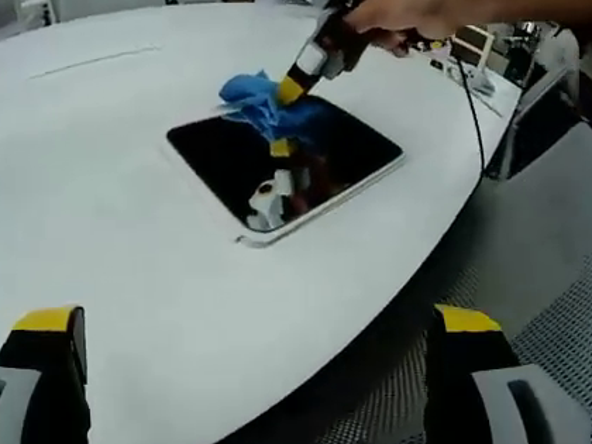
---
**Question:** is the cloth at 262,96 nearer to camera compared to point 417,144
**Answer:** Yes.

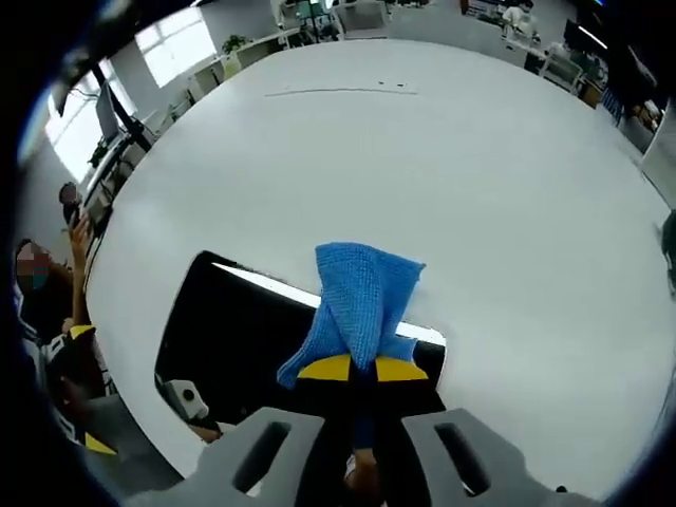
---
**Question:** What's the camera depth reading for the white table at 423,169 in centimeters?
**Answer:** 19.7 cm.

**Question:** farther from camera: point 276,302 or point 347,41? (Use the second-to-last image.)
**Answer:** Point 347,41.

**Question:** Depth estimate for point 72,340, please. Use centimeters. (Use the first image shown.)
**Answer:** 7.1 cm.

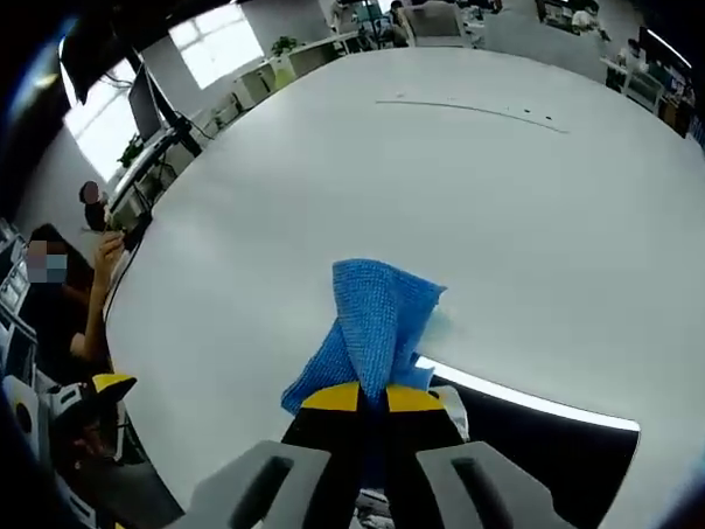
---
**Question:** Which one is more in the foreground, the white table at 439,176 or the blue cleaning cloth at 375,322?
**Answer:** The blue cleaning cloth.

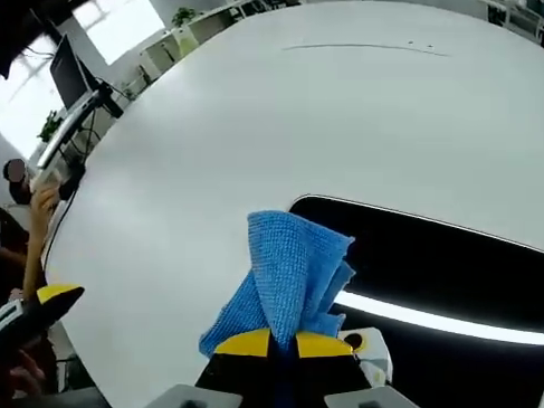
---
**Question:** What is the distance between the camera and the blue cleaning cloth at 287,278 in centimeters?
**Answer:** 10.6 cm.

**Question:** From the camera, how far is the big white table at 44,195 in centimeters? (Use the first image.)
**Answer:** 20.2 cm.

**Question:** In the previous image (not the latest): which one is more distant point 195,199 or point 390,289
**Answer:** Point 195,199.

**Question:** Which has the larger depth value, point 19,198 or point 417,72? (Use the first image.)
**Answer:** Point 417,72.

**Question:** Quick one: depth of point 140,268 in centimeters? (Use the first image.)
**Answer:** 18.6 cm.

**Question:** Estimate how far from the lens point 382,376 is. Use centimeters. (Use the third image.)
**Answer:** 9.9 cm.

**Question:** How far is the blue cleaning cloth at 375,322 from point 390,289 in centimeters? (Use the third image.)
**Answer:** 1.8 cm.

